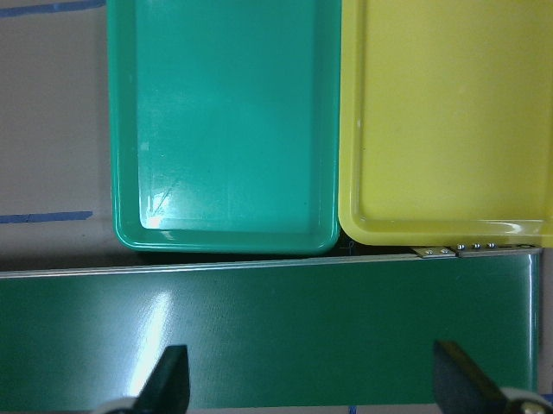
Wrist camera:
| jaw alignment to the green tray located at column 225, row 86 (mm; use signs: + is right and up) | -71, +159 |
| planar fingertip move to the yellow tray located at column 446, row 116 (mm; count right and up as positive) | +170, +125 |
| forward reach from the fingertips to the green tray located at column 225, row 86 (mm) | 307 |
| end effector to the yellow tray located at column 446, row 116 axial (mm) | 294 |
